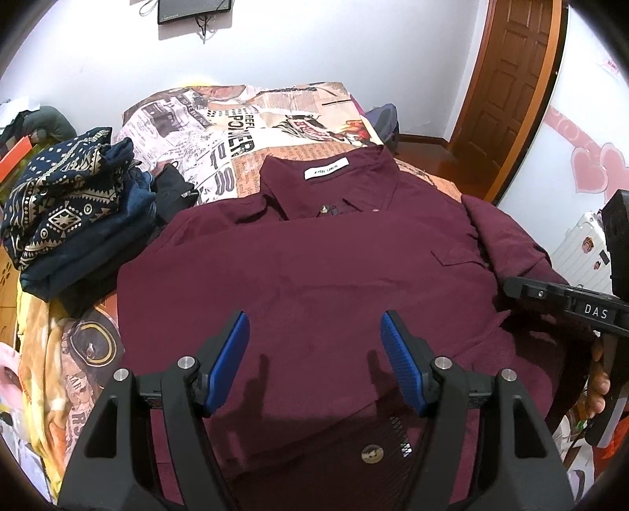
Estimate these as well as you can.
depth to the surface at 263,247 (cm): 23.5
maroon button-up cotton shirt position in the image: 314,267
